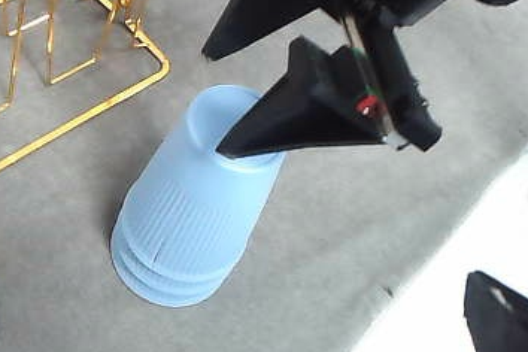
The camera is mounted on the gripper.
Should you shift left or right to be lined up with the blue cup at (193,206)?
left
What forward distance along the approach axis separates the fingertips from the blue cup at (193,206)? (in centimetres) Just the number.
22.4
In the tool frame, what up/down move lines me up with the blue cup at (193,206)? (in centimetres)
down 9.5
